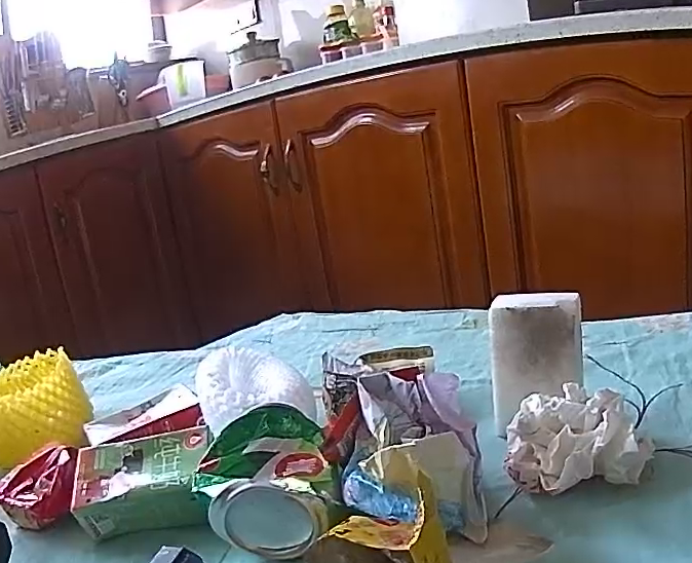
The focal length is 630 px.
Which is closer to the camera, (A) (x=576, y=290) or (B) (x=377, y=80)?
(A) (x=576, y=290)

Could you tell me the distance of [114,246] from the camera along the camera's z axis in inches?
60.09

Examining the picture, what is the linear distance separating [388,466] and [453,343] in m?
0.264

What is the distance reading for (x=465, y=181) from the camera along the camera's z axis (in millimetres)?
1069

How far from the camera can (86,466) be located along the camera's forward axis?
334mm

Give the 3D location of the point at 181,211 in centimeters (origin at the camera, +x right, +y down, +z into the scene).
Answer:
(-43.5, -19.0, 162.0)

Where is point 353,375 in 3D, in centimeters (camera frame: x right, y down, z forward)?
(0.4, 4.8, 32.0)

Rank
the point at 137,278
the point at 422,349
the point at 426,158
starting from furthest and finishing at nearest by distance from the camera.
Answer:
the point at 137,278, the point at 426,158, the point at 422,349

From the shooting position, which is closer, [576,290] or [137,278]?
[576,290]

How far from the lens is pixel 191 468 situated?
32.7 centimetres

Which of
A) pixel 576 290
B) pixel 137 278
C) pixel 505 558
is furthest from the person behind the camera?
pixel 137 278

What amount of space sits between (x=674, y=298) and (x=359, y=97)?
2.188 ft

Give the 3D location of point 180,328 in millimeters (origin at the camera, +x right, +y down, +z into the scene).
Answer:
(-450, 115, 1666)

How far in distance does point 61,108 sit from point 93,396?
1.465m

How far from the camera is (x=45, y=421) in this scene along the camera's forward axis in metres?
0.436

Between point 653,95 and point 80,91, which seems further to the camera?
point 80,91

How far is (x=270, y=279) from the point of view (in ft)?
4.809

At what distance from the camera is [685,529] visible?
0.761 ft

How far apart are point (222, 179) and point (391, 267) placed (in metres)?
0.509

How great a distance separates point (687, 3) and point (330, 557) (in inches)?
43.22

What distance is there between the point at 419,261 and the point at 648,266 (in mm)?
435

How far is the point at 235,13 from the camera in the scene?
6.822 ft

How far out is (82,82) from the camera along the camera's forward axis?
177.3 centimetres
